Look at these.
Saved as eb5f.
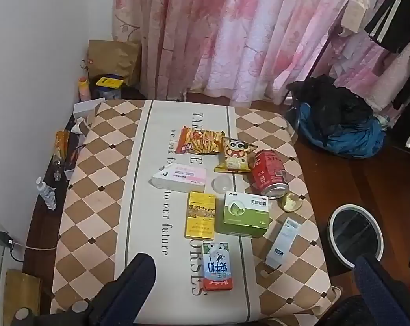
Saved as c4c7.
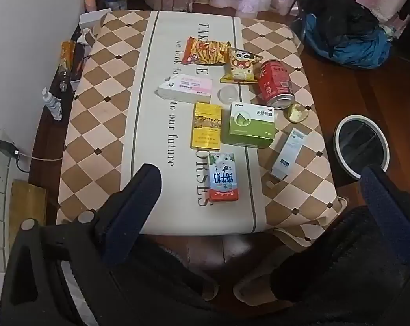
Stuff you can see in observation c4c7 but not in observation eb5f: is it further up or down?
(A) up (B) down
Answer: B
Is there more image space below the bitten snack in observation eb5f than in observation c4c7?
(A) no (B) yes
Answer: A
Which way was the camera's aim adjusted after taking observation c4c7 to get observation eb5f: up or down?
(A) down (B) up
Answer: B
